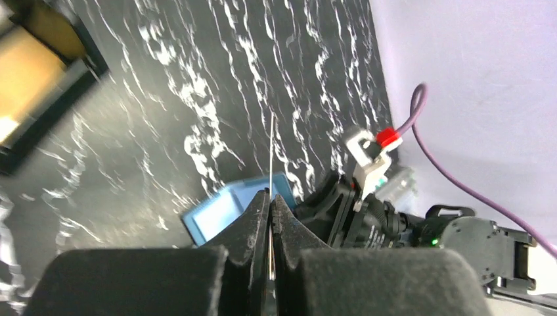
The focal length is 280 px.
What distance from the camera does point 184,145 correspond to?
348 mm

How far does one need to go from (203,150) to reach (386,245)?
0.245 m

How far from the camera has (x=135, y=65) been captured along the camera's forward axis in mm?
313

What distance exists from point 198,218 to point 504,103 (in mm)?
621

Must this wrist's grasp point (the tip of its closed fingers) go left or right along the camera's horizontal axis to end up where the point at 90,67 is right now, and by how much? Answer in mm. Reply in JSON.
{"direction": "left", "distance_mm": 160}

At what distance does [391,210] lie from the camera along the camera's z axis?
319 millimetres

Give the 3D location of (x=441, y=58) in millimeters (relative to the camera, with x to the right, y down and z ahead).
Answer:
(365, -221, 613)

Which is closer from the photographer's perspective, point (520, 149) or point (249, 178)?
point (249, 178)

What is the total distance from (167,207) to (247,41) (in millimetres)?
260

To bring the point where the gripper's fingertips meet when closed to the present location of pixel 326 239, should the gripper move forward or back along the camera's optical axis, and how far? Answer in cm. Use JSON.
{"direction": "forward", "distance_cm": 15.9}

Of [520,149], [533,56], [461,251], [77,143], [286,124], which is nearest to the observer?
[461,251]

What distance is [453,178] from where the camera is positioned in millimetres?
674

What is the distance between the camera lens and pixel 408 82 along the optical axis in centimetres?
67.8

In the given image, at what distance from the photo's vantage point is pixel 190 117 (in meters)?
0.354

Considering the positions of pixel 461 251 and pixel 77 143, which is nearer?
pixel 461 251

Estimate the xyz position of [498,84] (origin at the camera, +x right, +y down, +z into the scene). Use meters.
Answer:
(0.446, -0.151, 0.557)

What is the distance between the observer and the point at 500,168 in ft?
1.967

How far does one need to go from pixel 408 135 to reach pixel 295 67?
408 millimetres

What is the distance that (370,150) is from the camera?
0.293 m

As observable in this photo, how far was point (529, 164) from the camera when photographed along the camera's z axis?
563mm

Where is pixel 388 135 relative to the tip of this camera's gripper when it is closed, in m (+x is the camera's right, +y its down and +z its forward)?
(0.116, -0.042, 0.130)

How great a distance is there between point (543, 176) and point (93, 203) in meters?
0.763

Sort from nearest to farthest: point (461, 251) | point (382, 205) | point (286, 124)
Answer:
1. point (461, 251)
2. point (382, 205)
3. point (286, 124)

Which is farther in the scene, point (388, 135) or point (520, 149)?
point (520, 149)

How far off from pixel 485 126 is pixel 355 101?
28.2cm

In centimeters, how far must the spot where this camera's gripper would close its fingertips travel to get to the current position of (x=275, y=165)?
29.7

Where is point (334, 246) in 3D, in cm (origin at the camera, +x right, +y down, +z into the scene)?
(6.5, 9.1, 30.3)
